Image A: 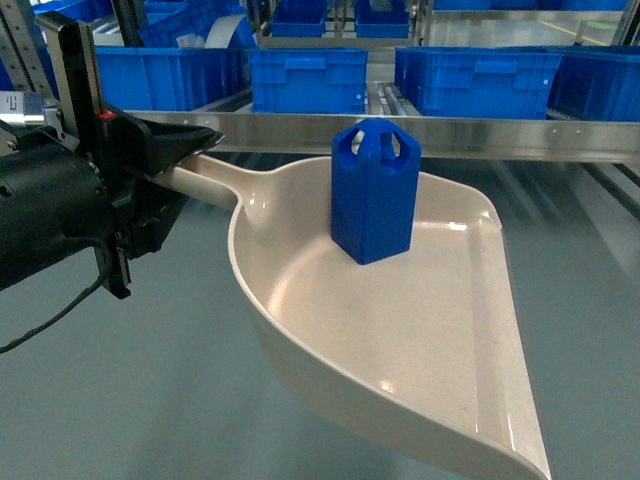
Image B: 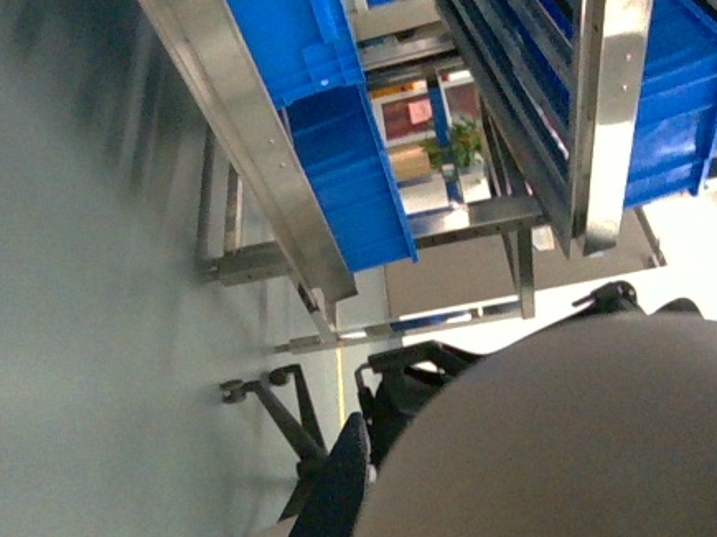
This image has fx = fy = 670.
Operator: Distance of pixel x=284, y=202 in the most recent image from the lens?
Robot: 120.5 cm
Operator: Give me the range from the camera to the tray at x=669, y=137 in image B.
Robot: 121.6 cm
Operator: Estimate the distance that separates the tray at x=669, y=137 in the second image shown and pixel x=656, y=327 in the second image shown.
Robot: 127.0 cm
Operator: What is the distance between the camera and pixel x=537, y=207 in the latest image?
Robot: 162.7 cm
